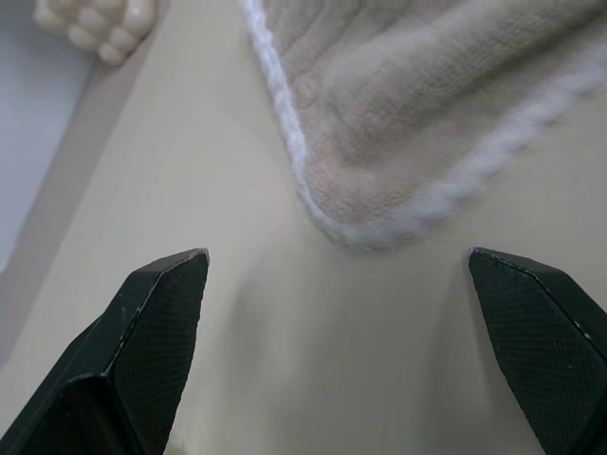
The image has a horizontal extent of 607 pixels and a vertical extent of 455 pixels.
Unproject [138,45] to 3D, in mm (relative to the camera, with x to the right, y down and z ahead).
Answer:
(-152, -170, 341)

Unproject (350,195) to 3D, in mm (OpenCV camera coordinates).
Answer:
(14, -10, 117)

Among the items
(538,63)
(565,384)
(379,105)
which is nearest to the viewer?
(565,384)

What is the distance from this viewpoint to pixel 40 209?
438 mm

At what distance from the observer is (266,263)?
13.8 cm

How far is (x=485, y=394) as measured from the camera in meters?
0.085

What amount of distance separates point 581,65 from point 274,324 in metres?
0.108

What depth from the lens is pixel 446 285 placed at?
0.096 meters

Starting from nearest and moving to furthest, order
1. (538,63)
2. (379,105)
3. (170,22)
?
1. (538,63)
2. (379,105)
3. (170,22)

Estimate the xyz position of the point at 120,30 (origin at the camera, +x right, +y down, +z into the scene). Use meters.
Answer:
(-0.162, -0.176, 0.327)

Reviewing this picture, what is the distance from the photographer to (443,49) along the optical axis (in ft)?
0.321

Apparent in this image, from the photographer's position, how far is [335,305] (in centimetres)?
11.4

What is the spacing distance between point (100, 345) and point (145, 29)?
13.88 inches

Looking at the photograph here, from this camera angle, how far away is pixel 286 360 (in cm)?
12.0

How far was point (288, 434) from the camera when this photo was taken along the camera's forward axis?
11.3 cm

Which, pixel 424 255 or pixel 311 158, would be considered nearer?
pixel 424 255

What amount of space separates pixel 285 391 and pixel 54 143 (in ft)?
1.587

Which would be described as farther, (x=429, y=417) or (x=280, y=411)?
(x=280, y=411)

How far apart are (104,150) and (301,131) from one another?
0.252 m

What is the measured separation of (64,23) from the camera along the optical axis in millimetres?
316

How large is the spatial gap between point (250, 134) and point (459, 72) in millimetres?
97

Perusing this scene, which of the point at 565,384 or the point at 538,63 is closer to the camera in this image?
the point at 565,384

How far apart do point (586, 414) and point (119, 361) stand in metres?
0.075
